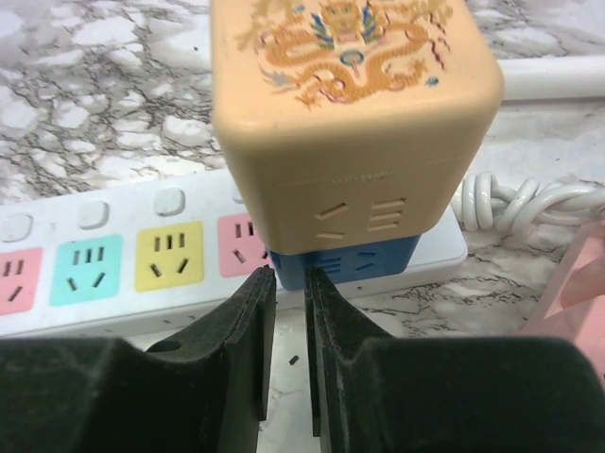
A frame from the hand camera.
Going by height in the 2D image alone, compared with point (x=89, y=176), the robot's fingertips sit lower.
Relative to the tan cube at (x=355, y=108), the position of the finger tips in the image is lower.
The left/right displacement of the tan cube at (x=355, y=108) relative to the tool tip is 1.4 cm to the right.
